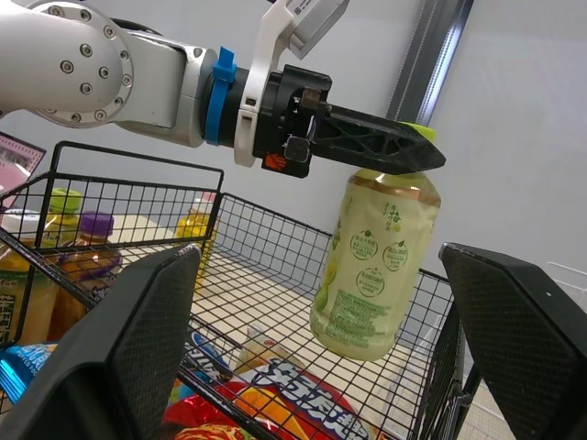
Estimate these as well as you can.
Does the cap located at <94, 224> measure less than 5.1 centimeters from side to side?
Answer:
Yes.
